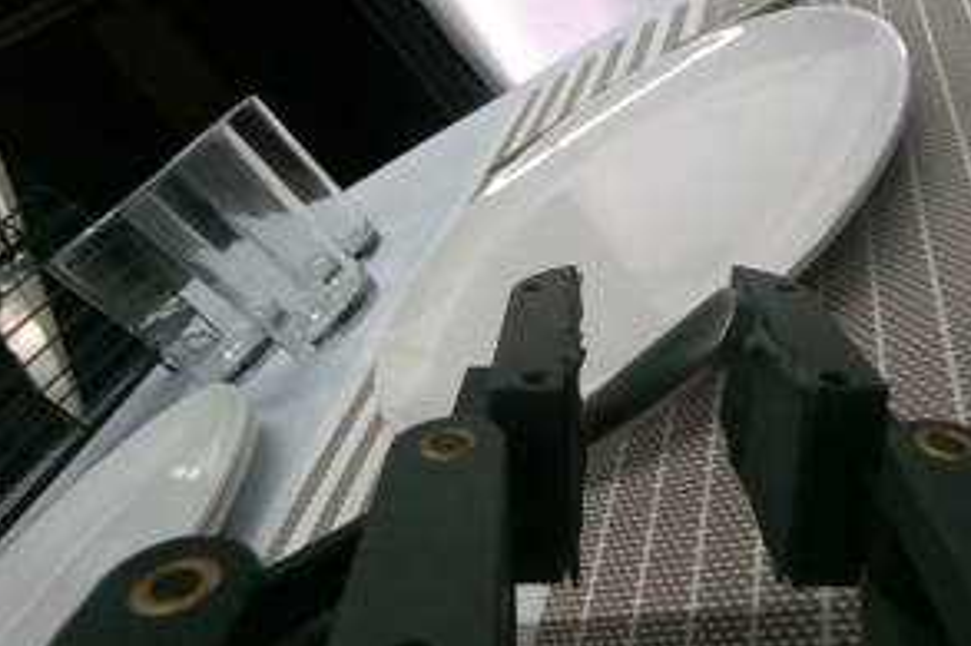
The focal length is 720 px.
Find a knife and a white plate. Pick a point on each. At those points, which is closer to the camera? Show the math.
Knife: pixel (24, 319), depth ≈ 43.4 cm
White plate: pixel (707, 173), depth ≈ 24.5 cm
Compare the depths: 24.5 < 43.4
Closer: white plate
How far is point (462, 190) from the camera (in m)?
0.420
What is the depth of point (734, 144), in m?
0.249
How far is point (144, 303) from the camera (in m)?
0.373
